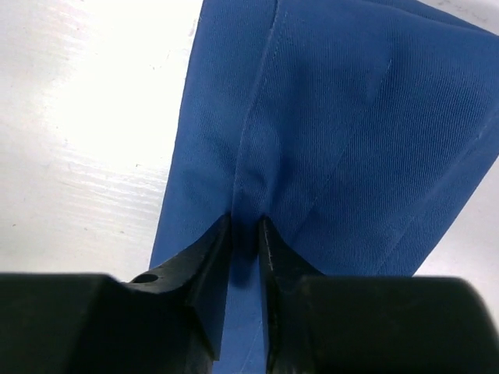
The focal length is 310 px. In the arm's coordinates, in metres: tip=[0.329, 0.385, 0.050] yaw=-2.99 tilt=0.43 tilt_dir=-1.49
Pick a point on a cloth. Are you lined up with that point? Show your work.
Cloth: pixel (340, 118)
Spot straight below the gripper: (244, 223)
Error right in the image ≈ 0.040 m
Error up in the image ≈ 0.052 m
Image right, in the arm's axes = (cos(yaw), sin(yaw)) = (cos(-2.99), sin(-2.99)) = (-0.989, -0.151)
Image up, in the arm's axes = (-sin(yaw), cos(yaw)) = (0.151, -0.989)
Move = error right × image right + error up × image up = 0.040 × (-0.989, -0.151) + 0.052 × (0.151, -0.989) = (-0.032, -0.057) m
Goal = tip + move = (0.329, 0.385) + (-0.032, -0.057) = (0.297, 0.328) m
Distance to move = √((-0.032)² + (-0.057)²) = 0.065 m
Lined up (within 0.02 m)? 0.065 ≥ 0.02, so no
